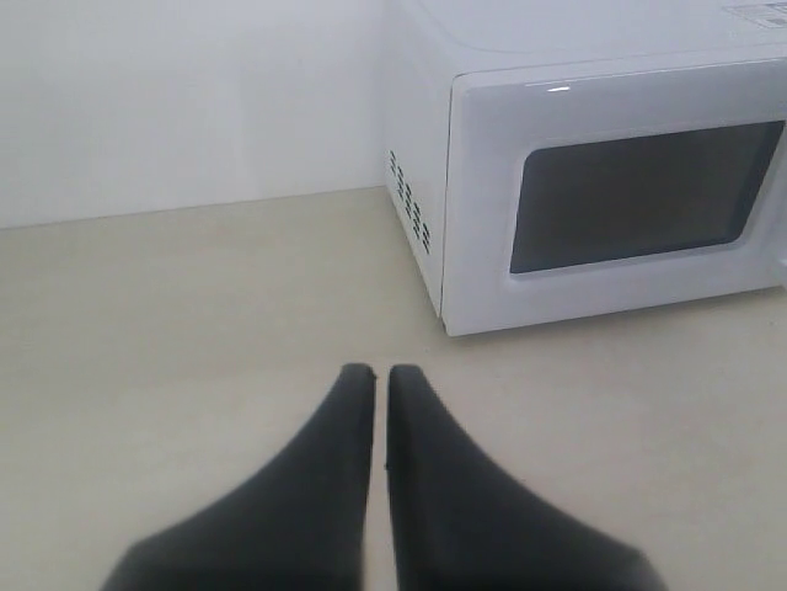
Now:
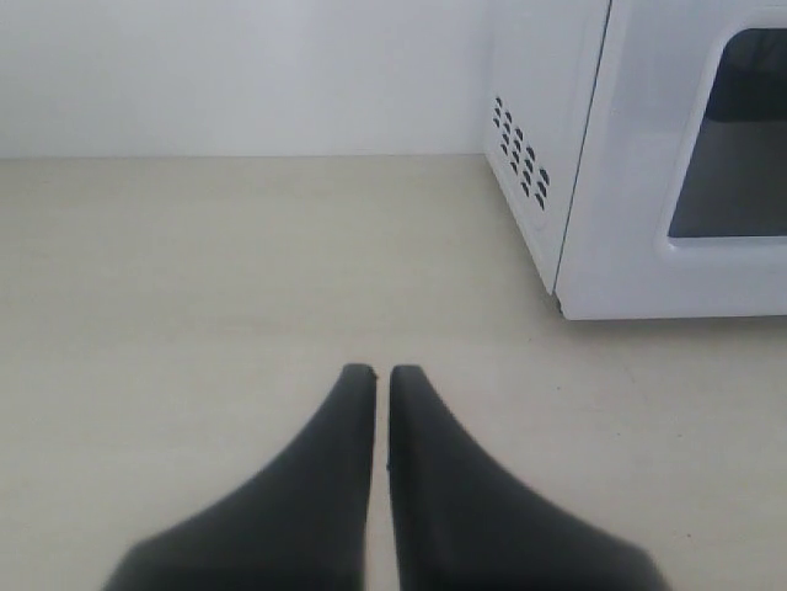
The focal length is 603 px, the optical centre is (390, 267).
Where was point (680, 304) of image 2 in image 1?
[526, 316]
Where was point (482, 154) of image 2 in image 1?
[385, 187]
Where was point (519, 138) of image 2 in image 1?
[409, 193]
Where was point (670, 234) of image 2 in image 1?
[511, 271]
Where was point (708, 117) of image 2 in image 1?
[522, 199]
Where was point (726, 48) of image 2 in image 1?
[526, 161]
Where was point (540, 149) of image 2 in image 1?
[422, 209]
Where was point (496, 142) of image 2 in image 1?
[393, 185]
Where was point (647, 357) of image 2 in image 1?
[507, 355]
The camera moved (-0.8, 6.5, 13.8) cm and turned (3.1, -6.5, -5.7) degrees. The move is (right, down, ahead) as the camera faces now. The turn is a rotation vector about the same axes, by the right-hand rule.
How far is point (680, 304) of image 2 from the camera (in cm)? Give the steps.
Same point in image 1: (526, 316)
Lens distortion: small
Without the rotation = (526, 316) rotated by (-3.1, 6.5, 5.7) degrees = (594, 368)
Shift in x = 594 − 680 = -86 px
Pixels from centre = 594 − 390 = 204 px
Depth = (focal length × move right − pixels from centre × move ahead) ÷ shift = (603 × (-0.8) − 204 × 13.8) ÷ (-86) = (-482.4 − 2815.2) ÷ (-86) = -3297.6 ÷ (-86) = 38.3 cm
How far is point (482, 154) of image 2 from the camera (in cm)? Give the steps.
Same point in image 1: (385, 187)
Lens distortion: small
Without the rotation = (385, 187) rotated by (-3.1, 6.5, 5.7) degrees = (460, 223)
Shift in y = 223 − 154 = 69 px
Pixels from centre = 223 − 267 = -44 px
Depth = (focal length × move down − pixels from centre × move ahead) ÷ shift = (603 × 6.5 − (-44) × 13.8) ÷ 69 = (3919.5 − (-607.2)) ÷ 69 = 4526.7 ÷ 69 = 65.6 cm
